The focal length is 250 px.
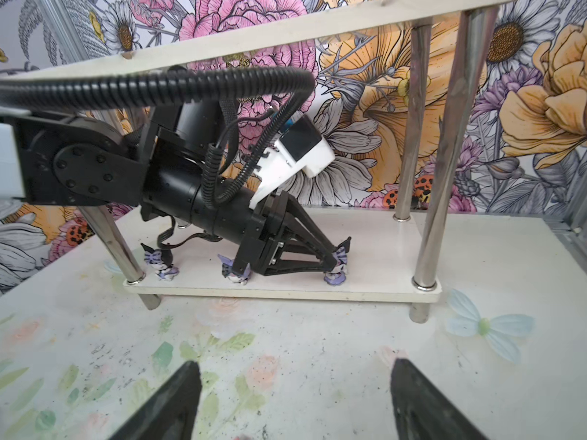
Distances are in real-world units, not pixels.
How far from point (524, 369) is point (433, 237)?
191 millimetres

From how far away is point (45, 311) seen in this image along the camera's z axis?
0.488 meters

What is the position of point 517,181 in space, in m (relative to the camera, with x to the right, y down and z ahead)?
(0.483, -0.077, 0.529)

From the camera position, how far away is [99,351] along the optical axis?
39.2 cm

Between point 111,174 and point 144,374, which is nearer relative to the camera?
point 111,174

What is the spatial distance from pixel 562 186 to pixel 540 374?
0.421 metres

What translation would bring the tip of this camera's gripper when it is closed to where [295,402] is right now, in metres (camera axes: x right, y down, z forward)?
(0.002, 0.155, 0.201)

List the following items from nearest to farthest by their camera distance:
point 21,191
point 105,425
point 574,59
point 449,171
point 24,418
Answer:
point 21,191 < point 449,171 < point 105,425 < point 24,418 < point 574,59

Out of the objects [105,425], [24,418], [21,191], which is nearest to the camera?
[21,191]

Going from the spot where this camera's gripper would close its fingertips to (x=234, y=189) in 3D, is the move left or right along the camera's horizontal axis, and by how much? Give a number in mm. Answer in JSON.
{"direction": "left", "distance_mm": 56}

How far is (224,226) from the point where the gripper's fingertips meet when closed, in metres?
0.175

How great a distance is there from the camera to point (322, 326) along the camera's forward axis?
373mm

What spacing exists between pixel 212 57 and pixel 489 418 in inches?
17.24

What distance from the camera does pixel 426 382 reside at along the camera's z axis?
0.242ft

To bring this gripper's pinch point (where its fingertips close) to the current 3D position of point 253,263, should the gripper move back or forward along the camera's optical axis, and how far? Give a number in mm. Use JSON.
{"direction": "forward", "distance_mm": 150}

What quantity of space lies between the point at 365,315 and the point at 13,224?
82.7 cm

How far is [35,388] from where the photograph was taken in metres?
0.357

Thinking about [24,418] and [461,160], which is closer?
[24,418]

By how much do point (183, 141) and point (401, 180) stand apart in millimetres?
351

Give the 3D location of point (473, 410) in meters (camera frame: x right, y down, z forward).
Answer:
(0.200, 0.198, 0.261)

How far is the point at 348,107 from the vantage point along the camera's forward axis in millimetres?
564

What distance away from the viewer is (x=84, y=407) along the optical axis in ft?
1.060

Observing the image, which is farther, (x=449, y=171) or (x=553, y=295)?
(x=553, y=295)

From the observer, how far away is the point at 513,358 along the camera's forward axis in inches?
11.71

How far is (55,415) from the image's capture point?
0.320 meters

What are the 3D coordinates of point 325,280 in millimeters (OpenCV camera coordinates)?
(46, 83, 351)

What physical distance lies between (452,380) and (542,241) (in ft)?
1.149
